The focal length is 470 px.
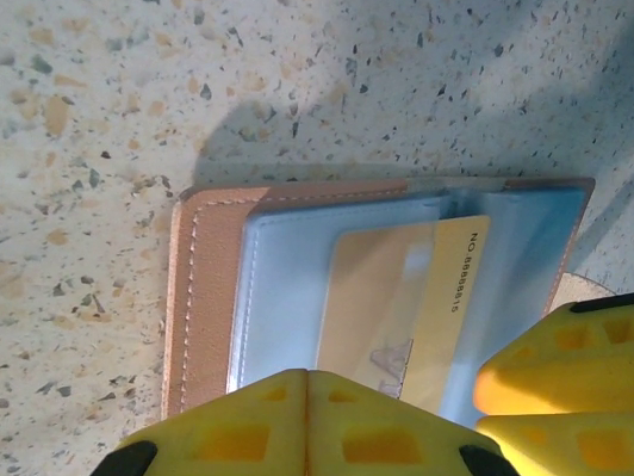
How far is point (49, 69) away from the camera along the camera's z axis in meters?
0.065

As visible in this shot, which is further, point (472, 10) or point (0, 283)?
point (472, 10)

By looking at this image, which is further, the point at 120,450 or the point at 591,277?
the point at 591,277

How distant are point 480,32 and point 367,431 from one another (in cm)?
9.9

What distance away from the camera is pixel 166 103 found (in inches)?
3.04

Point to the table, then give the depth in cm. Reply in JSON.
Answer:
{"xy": [62, 82], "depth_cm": 6.7}

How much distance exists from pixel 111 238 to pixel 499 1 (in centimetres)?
10.8

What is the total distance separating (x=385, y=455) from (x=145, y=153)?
0.062m

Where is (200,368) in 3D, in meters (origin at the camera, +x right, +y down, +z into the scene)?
(-0.024, 0.027, 0.096)

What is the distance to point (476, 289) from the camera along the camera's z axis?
0.142 meters

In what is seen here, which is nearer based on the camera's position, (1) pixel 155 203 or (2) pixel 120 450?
(2) pixel 120 450

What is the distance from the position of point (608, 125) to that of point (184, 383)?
177 mm

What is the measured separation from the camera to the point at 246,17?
80 mm

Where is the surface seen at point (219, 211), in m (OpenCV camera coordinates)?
(-0.018, -0.005, 0.085)

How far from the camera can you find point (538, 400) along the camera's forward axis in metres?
0.132

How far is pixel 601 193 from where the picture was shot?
0.197 m

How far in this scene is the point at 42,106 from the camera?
67mm

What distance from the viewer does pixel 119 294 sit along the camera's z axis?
85 millimetres
